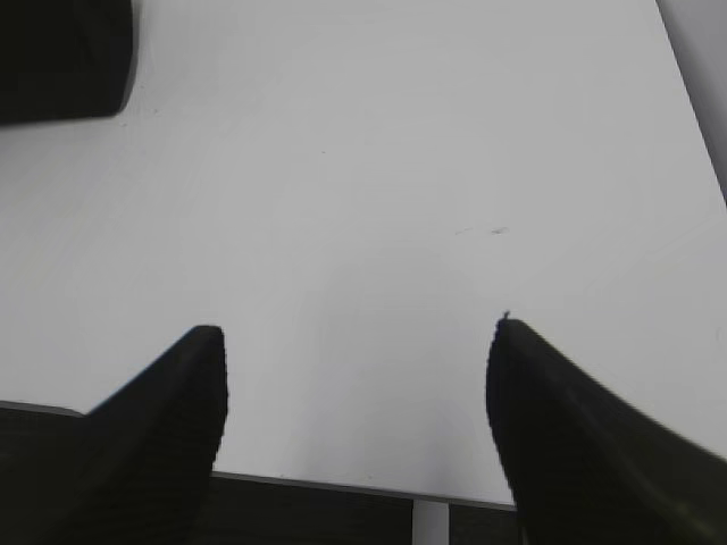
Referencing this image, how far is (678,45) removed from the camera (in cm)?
49.0

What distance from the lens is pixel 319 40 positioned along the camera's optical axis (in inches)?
18.38

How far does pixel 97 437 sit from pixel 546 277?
317 mm

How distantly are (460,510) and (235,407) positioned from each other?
5.17 inches

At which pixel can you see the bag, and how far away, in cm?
(57,57), 37.6 cm

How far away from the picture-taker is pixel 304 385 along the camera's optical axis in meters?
0.31

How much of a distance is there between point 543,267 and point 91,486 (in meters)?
0.33

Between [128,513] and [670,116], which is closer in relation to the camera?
[128,513]

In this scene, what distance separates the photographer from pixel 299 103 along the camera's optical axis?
42.8 centimetres

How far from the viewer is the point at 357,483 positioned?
0.29 meters

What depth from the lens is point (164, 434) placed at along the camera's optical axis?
8.5 cm

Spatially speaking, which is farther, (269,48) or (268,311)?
(269,48)

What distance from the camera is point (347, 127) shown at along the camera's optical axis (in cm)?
41.6

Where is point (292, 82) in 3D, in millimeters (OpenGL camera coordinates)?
(-58, 133, -439)

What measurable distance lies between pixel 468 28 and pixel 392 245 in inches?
9.18

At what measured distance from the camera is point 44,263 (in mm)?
347

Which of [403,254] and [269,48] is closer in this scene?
[403,254]

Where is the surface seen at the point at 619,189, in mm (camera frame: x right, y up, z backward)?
(178, 44, -394)
